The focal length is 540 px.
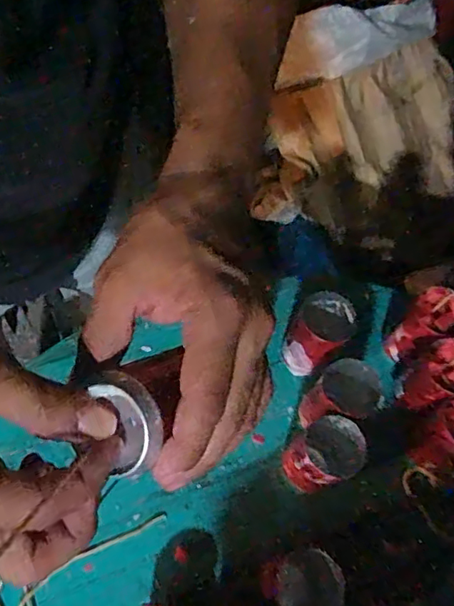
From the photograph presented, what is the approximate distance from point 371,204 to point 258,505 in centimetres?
77.2

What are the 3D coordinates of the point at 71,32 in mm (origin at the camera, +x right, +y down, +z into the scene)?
(-108, -187, 376)

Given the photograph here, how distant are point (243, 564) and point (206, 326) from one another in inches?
13.55

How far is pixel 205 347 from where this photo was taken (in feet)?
0.771

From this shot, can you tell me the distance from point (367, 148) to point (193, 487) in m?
0.822

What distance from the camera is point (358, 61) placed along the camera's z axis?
1.034 m

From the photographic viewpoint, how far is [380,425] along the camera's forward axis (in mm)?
574

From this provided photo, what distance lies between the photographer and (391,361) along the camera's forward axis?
0.596 metres

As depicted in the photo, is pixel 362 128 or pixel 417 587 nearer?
pixel 417 587

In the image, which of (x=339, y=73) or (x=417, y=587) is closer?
(x=417, y=587)

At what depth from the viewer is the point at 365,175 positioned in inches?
43.26

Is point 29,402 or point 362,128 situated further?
point 362,128

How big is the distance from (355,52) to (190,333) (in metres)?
0.951

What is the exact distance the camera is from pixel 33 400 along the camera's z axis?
0.741 feet

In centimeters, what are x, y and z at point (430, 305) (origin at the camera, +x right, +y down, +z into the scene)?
(20.0, 0.3, 55.2)

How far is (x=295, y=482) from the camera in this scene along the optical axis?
1.690 ft

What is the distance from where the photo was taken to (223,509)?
51.7cm

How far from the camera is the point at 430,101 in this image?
1.139m

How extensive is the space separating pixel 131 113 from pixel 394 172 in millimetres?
858

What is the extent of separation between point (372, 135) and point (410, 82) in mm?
137

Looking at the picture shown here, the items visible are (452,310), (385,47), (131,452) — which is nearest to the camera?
(131,452)

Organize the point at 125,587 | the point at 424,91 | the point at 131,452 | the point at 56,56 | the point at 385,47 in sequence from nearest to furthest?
the point at 131,452 → the point at 56,56 → the point at 125,587 → the point at 385,47 → the point at 424,91

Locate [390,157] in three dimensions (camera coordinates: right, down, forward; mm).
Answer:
(328, -292, 1125)
